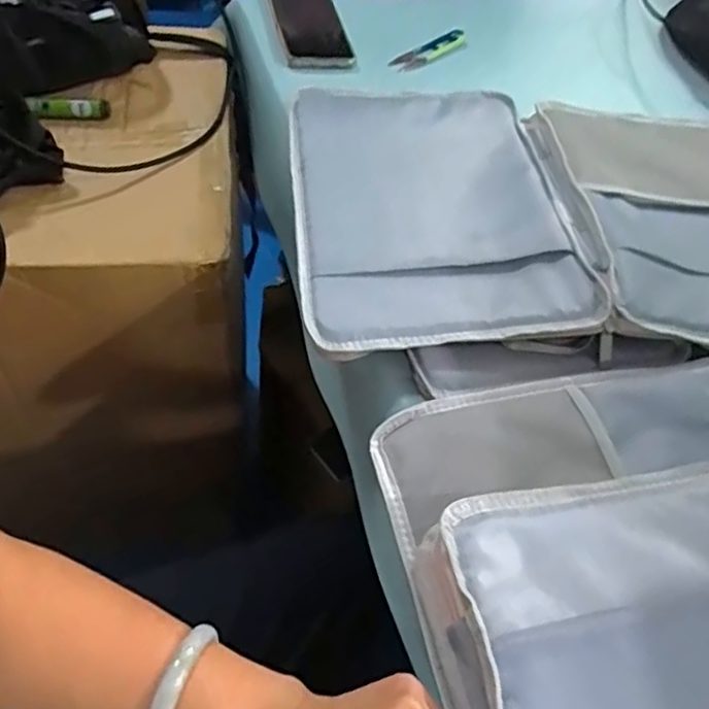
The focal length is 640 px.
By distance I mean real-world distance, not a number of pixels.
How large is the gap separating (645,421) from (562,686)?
7.85 inches

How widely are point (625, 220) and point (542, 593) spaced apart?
338 millimetres

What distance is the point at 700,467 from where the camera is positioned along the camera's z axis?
390mm

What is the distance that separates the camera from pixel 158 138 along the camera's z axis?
2.206ft

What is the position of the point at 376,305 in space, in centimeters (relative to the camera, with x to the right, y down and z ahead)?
(1.6, -3.6, 47.8)

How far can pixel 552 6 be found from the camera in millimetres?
829

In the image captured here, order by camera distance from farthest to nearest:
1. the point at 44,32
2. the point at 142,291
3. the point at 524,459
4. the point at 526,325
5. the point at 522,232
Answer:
the point at 44,32 > the point at 142,291 > the point at 522,232 > the point at 526,325 > the point at 524,459

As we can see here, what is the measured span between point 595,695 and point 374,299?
0.287 m

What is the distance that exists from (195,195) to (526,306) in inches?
12.84

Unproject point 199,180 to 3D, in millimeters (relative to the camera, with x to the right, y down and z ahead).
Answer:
(-150, -168, 622)

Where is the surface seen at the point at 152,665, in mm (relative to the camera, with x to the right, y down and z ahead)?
(-103, 158, 327)

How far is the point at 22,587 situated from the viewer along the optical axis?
32.6cm

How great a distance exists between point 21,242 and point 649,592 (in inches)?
21.18

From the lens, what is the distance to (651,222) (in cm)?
54.6

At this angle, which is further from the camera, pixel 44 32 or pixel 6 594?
pixel 44 32

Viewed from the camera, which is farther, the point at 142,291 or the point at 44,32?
the point at 44,32

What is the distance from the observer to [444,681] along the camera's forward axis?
33.5cm

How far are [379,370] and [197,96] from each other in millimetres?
405

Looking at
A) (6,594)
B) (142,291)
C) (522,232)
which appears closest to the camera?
(6,594)

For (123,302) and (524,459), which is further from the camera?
(123,302)

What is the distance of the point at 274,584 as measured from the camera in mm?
567

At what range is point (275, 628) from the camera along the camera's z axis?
0.542 m

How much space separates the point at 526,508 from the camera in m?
0.364
